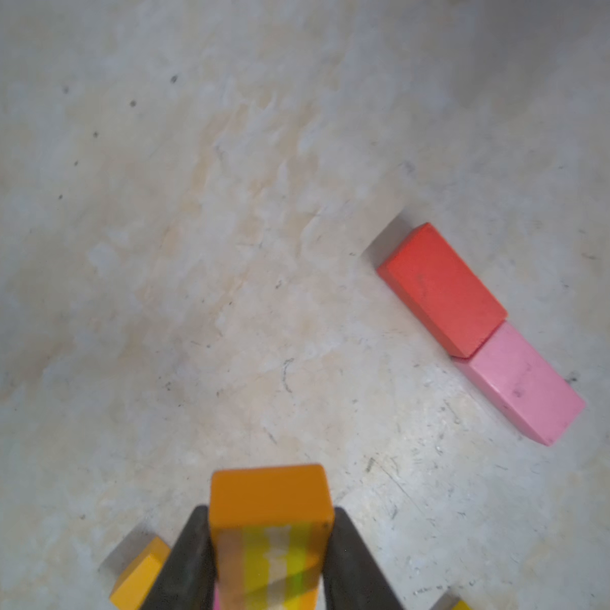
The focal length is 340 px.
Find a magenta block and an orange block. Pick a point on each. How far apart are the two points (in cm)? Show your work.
Magenta block: at (513, 375), depth ≈ 16.4 cm
Orange block: at (425, 272), depth ≈ 15.9 cm
Difference in the image plane ≈ 6.4 cm
Depth difference = 16.4 − 15.9 = 0.5 cm
Distance = √(difference in the image plane² + depth difference²) = √(6.4² + 0.5²) = 6.4 cm
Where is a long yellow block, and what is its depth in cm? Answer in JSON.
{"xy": [137, 579], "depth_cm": 15.9}
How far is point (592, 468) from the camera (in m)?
0.185
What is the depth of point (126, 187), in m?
0.164
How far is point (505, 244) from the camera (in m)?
0.176
